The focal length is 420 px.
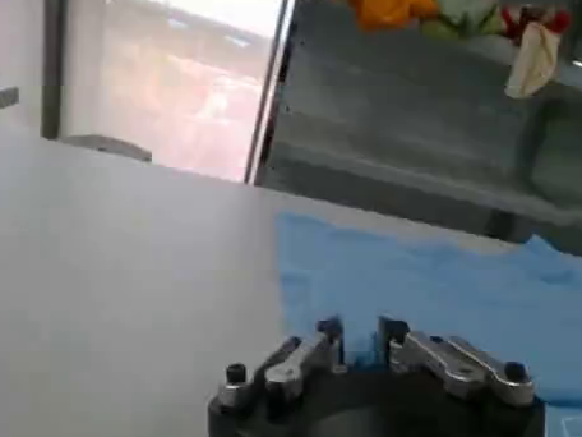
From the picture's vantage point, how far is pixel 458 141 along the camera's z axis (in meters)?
1.418

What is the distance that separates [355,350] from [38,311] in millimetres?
177

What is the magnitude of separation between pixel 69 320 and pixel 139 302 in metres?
0.038

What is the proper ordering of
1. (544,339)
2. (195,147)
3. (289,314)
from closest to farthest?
1. (289,314)
2. (544,339)
3. (195,147)

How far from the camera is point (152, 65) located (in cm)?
149.9

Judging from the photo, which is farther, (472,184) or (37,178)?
(472,184)

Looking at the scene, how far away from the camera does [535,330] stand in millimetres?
338

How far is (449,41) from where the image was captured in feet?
3.116

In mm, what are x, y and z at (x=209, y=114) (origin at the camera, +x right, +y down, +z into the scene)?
(-284, -372, 1550)

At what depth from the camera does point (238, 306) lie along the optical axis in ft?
0.909

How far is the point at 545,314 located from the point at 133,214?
377 mm

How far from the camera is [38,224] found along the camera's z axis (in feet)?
1.022

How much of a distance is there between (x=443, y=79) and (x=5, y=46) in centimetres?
144.3

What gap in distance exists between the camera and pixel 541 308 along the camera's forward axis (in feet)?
1.251

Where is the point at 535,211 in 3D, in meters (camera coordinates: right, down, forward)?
(0.698, -0.021, 1.132)

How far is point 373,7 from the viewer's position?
2.905 ft

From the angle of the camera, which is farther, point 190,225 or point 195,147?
point 195,147

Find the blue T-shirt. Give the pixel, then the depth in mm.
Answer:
[502,303], 370 mm
